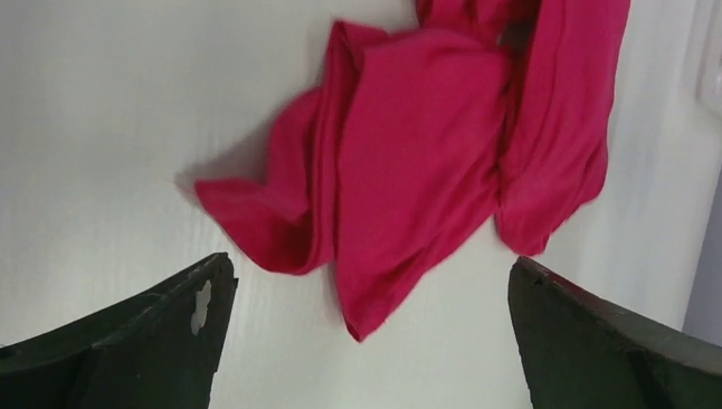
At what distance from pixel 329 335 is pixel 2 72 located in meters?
0.207

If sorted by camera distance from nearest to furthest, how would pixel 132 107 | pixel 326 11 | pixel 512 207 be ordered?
pixel 132 107 → pixel 326 11 → pixel 512 207

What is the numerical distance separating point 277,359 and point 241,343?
27 mm

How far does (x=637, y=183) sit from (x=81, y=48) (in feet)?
1.730

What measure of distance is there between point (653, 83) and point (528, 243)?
10.38 inches

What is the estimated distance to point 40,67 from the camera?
183 mm

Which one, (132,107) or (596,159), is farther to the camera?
(596,159)

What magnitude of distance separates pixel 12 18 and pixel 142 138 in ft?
0.200

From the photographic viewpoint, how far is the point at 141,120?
208 mm

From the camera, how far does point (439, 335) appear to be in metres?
0.360

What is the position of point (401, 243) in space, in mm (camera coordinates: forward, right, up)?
(304, 26, -24)

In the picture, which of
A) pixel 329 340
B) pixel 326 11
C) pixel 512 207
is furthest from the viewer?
pixel 512 207

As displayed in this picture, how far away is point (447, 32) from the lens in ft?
0.912

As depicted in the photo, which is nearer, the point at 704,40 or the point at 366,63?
the point at 366,63

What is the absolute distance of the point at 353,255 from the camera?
0.927ft

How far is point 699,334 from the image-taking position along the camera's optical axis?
29.53 inches

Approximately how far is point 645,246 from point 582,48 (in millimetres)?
353

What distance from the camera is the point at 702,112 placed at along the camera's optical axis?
23.49 inches

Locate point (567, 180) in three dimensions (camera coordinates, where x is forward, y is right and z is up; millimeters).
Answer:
(350, 151, 17)

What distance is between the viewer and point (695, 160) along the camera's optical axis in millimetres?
613

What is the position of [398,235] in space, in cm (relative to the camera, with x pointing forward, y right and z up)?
(30.0, 2.3, -1.9)

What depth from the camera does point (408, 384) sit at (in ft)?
1.145

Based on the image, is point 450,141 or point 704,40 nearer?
point 450,141
